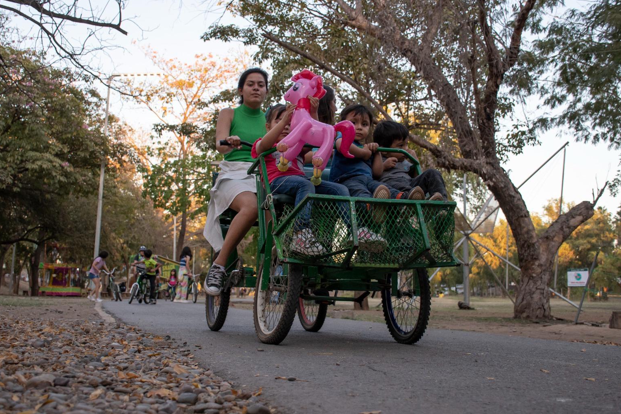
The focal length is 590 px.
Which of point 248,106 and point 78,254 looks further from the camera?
point 78,254

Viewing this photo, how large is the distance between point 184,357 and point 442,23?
23.8ft

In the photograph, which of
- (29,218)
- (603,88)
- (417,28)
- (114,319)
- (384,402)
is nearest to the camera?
(384,402)

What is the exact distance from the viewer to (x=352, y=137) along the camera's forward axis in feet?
15.7

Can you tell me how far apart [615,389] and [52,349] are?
11.1 ft

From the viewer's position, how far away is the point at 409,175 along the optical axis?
5.37 meters

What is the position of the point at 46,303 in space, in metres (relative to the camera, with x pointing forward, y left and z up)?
(14.46, 6.52, -2.37)

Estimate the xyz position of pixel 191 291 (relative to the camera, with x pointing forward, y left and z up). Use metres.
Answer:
(23.65, 4.78, -3.41)

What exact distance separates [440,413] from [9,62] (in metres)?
8.03

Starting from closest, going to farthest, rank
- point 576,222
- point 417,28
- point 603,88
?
point 417,28 < point 576,222 < point 603,88

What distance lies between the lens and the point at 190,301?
67.2 feet

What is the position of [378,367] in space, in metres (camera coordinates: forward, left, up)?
(3.44, -0.40, -0.94)

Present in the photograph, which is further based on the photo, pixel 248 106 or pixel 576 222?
pixel 576 222

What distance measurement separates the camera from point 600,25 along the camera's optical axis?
1346cm

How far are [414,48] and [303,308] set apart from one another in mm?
5404

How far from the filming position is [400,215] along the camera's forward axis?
13.8 feet

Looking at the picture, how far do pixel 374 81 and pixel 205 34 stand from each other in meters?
6.25

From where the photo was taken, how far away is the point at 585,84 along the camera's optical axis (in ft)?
48.3

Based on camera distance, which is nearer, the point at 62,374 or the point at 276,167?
the point at 62,374

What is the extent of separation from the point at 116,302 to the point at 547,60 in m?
14.1

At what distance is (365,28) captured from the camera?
12337mm

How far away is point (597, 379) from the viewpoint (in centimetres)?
327

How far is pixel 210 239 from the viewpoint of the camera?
5645 millimetres
